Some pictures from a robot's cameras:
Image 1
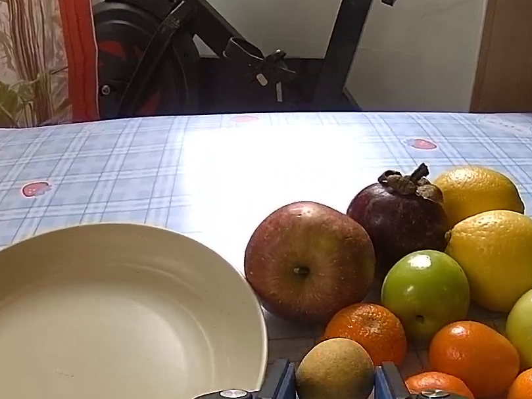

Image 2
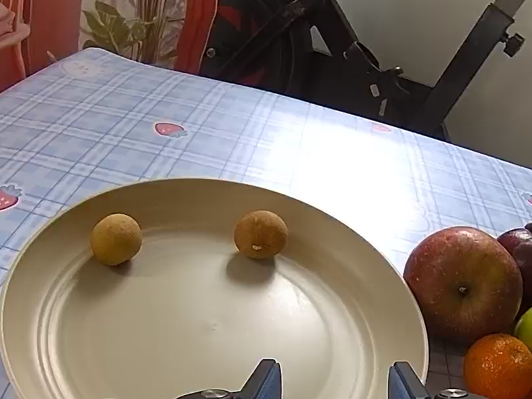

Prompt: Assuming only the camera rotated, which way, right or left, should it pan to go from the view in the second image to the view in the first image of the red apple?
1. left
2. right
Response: 2

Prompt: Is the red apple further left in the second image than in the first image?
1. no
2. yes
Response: 1

